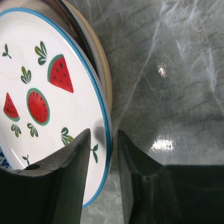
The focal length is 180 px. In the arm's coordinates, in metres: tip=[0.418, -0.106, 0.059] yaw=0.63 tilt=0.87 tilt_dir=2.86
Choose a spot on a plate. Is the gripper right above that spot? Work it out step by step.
Plate: at (37, 93)
Where the gripper would land: (103, 133)
Offset right in the image ≈ -0.086 m
Offset up in the image ≈ 0.026 m
Image right, in the arm's axes = (cos(yaw), sin(yaw)) = (cos(0.63), sin(0.63)) = (0.808, 0.589)
Image up, in the arm's axes = (-sin(yaw), cos(yaw)) = (-0.589, 0.808)
Move = offset right × image right + offset up × image up = -0.086 × (0.808, 0.589) + 0.026 × (-0.589, 0.808) = (-0.085, -0.030) m
New position = tip + move = (0.418, -0.106) + (-0.085, -0.030) = (0.333, -0.136) m
Distance to move = √((-0.085)² + (-0.030)²) = 0.090 m
Lined up (within 0.02 m)? 0.090 ≥ 0.02, so no
